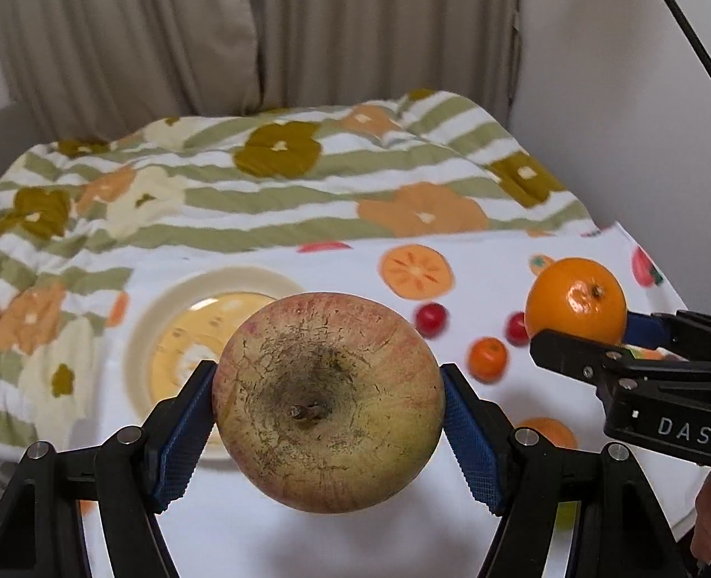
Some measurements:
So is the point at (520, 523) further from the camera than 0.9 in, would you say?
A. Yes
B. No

A

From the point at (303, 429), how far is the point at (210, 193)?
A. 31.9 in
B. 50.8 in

A

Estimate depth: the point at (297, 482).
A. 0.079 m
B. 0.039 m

A

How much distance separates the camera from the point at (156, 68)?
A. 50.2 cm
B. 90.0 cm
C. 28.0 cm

B

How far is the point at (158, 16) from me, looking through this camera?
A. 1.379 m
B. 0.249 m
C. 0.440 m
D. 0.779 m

D

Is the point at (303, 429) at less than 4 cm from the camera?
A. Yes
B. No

B

